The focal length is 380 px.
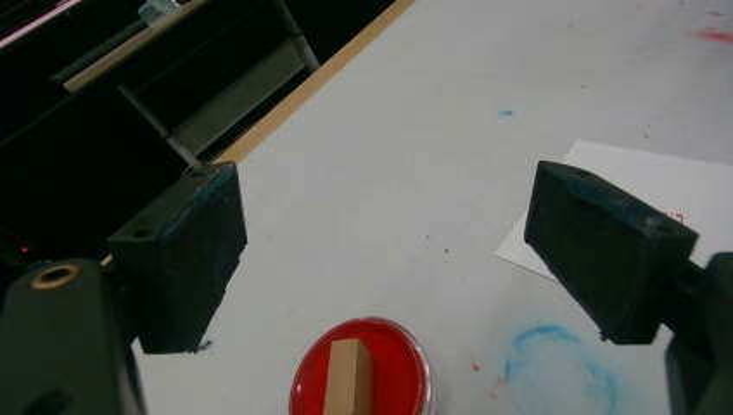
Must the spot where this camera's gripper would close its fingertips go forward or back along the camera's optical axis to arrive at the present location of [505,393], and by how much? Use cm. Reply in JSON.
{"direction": "forward", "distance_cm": 7.0}

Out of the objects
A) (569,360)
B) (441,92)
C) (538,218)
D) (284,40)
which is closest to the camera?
(538,218)

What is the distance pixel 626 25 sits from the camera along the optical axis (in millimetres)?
320

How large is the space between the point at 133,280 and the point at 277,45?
188.6 cm

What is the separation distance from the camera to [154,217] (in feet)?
0.240

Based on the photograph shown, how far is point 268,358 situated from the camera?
0.245m

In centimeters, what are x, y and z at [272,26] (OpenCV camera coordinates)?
(-43.1, -82.5, 170.1)

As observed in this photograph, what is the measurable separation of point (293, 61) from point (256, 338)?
1771 millimetres

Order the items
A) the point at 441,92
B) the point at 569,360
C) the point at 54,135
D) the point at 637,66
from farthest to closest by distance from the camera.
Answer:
the point at 54,135 > the point at 441,92 > the point at 637,66 > the point at 569,360

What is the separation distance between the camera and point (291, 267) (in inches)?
11.59

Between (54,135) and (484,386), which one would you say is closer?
(484,386)

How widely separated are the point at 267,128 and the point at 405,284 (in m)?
0.361

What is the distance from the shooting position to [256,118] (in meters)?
1.787

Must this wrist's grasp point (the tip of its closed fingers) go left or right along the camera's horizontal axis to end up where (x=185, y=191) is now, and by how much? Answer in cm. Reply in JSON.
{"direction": "left", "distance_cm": 4.5}

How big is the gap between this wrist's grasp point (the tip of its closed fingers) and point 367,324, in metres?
0.129

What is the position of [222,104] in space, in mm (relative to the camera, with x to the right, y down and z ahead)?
(-644, -460, 1664)

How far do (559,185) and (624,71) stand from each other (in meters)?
0.264

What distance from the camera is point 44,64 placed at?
1.146m

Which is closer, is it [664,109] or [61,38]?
[664,109]

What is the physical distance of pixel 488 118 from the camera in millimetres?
315

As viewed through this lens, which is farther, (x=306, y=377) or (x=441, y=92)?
(x=441, y=92)

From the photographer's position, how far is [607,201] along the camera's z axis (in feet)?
0.260

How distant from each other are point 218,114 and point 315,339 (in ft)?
5.381

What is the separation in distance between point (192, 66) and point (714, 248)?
67.83 inches

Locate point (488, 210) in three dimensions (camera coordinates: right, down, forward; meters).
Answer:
(0.082, 0.001, 0.252)

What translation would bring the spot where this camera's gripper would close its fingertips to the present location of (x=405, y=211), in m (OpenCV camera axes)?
(0.024, 0.008, 0.175)

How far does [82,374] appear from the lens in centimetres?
4.7
